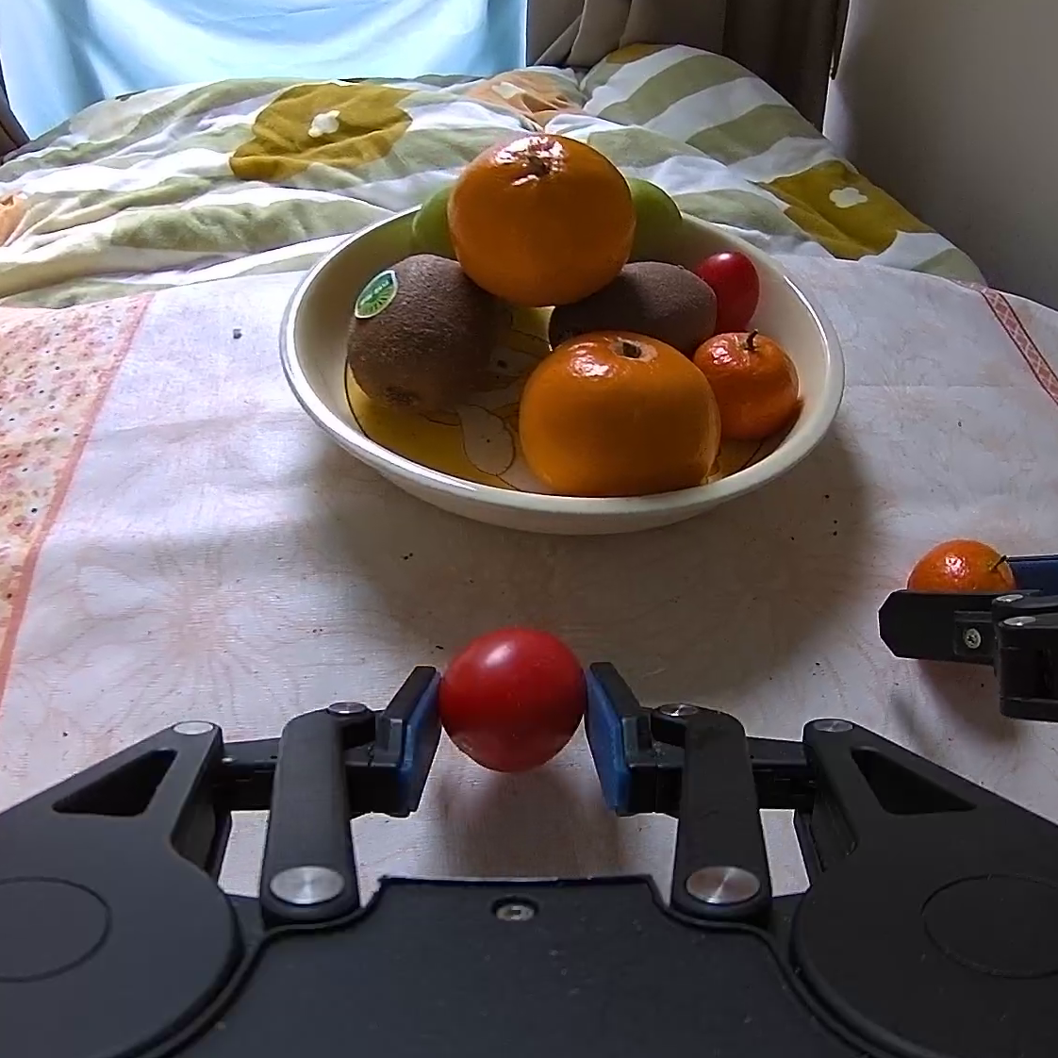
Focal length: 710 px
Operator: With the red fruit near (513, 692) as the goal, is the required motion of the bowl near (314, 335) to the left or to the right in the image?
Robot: right
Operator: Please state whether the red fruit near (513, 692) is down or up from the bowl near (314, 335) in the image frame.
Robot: down
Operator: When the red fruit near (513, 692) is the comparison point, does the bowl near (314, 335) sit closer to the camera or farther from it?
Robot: farther
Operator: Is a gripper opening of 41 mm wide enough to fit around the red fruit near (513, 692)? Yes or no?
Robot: yes
